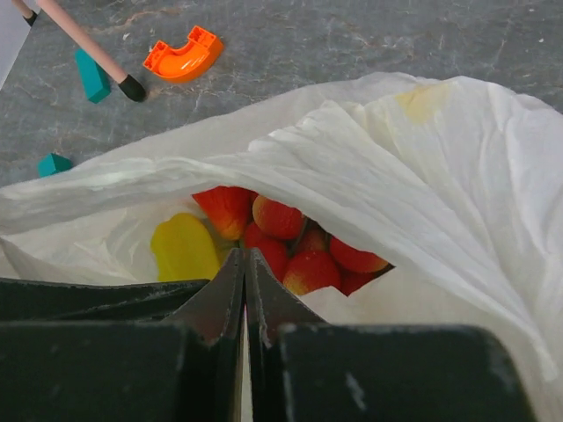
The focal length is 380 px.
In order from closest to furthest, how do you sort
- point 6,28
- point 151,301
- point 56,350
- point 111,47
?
1. point 56,350
2. point 151,301
3. point 111,47
4. point 6,28

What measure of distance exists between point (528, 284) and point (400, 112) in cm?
11.0

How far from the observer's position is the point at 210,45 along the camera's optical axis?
36.9 cm

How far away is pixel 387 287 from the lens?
238 millimetres

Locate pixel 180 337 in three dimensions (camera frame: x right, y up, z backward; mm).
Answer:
(-9, -11, -33)

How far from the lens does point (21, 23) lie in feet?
1.692

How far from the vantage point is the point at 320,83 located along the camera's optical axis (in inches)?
13.40

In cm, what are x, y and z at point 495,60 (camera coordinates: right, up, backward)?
(15.9, 11.3, -29.7)

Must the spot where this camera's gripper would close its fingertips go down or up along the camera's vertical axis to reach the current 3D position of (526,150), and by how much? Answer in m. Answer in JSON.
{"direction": "up", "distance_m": 0.049}

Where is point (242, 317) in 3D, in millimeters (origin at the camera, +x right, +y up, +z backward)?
(-9, -26, -90)

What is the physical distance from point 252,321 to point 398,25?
323mm

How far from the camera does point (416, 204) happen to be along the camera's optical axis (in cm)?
20.5

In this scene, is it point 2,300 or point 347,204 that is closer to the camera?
point 2,300

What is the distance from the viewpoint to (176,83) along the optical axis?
1.297ft

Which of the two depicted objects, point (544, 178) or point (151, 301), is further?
point (544, 178)

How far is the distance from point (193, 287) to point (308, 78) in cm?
26.9

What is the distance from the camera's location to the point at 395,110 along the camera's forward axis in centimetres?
21.5

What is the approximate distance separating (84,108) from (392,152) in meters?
0.382

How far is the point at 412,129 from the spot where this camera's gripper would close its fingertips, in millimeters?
123

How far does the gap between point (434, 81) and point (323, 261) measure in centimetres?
16.9

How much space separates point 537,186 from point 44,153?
49.3cm

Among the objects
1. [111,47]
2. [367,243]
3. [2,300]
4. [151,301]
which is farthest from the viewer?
[111,47]

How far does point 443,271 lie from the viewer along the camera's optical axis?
0.648 ft

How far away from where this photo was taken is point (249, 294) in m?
0.097

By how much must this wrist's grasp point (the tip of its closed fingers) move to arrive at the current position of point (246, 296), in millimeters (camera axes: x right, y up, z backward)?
(5, -4, 51)

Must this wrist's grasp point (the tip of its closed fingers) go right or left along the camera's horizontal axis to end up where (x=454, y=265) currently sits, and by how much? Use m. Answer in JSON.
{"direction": "right", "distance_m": 0.101}

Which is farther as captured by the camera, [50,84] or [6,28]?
[6,28]
